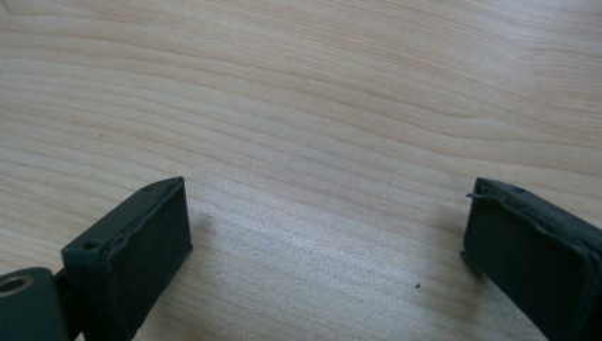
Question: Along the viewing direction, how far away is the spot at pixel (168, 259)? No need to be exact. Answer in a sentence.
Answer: The z-distance from the camera to the spot at pixel (168, 259) is 75 millimetres.

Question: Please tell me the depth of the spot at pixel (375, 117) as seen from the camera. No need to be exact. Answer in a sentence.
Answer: The depth at the spot at pixel (375, 117) is 120 millimetres.

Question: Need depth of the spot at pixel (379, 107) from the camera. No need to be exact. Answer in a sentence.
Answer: The distance between the camera and the spot at pixel (379, 107) comes out to 122 millimetres.

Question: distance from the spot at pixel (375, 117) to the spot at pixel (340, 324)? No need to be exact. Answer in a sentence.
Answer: Measured in 3D, the distance from the spot at pixel (375, 117) to the spot at pixel (340, 324) is 75 millimetres.

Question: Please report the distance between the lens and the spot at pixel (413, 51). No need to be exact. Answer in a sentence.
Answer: The distance from the camera to the spot at pixel (413, 51) is 136 millimetres.

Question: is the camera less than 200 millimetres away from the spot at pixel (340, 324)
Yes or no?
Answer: Yes.

